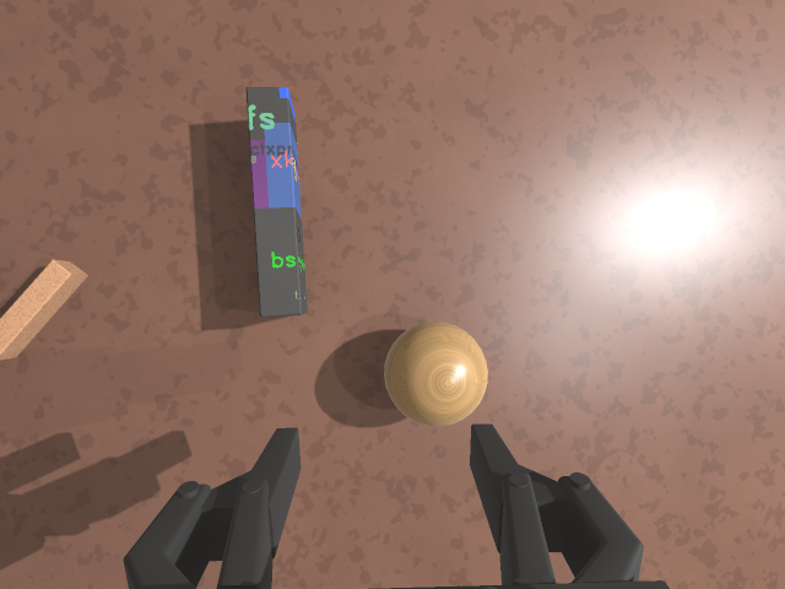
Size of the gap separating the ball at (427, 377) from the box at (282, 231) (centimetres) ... 5.1 centimeters
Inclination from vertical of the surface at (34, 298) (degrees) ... 90 deg
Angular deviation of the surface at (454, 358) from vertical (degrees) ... 65 deg
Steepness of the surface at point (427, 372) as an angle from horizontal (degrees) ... 23 deg
